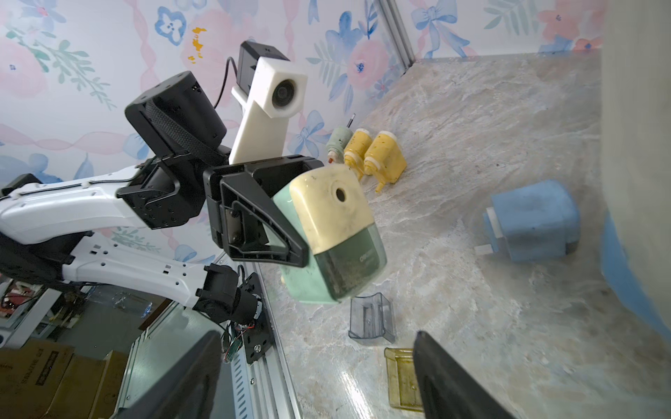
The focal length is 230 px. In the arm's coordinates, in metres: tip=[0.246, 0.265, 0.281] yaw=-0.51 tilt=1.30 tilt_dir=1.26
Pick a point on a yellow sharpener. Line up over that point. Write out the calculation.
Yellow sharpener: pixel (385, 164)
Spot straight below the gripper: (465, 415)
Gap right in the image ≈ 0.003 m
Gap up in the image ≈ 0.356 m
Image right, in the arm's axes = (cos(yaw), sin(yaw)) = (cos(-0.51), sin(-0.51)) = (0.873, -0.488)
Image up, in the arm's axes = (-sin(yaw), cos(yaw)) = (0.488, 0.873)
Move = gap right × image right + gap up × image up = 0.003 × (0.873, -0.488) + 0.356 × (0.488, 0.873) = (0.176, 0.309) m
New position = tip + move = (0.246, 0.265) + (0.176, 0.309) = (0.422, 0.574) m
Length of the move = √(0.176² + 0.309²) = 0.356 m
Lined up to begin with (within 0.02 m)? 0.356 ≥ 0.02, so no
